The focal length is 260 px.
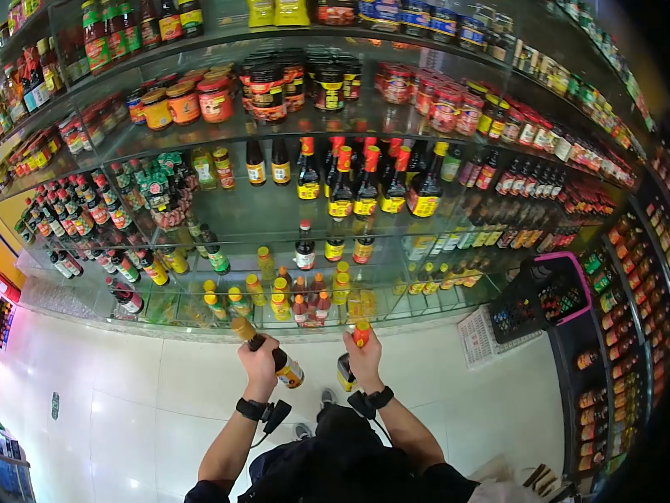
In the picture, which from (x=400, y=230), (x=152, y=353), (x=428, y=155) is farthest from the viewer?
(x=152, y=353)

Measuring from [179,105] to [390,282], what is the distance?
1197mm

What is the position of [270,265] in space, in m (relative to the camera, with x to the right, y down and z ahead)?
(-0.303, 0.066, 1.192)

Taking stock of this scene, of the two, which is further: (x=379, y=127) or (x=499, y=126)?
(x=379, y=127)

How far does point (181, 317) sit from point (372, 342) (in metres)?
1.190

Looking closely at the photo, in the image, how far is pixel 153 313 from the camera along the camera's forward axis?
1.223 meters

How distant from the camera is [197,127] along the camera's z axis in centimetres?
47.7

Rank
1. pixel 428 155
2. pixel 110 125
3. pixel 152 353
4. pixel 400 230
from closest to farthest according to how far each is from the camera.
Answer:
pixel 110 125 → pixel 428 155 → pixel 400 230 → pixel 152 353

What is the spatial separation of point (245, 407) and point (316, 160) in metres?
0.690

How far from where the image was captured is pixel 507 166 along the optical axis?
31.22 inches

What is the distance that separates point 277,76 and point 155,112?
0.942ft

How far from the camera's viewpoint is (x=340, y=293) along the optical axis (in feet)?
3.815

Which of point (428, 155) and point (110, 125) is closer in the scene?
point (110, 125)

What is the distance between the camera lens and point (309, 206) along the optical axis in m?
0.796

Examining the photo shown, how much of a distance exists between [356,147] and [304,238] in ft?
1.126

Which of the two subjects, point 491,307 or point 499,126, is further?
point 491,307

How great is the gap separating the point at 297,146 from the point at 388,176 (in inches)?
11.41

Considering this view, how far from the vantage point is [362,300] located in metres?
1.418

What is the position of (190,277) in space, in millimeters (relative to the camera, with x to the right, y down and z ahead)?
(-557, 111, 888)

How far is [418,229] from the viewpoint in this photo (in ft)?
2.968

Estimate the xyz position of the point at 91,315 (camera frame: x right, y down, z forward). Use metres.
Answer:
(-1.504, 0.450, 1.037)

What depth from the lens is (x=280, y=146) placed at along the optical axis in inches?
27.81

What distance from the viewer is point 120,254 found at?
2.369ft
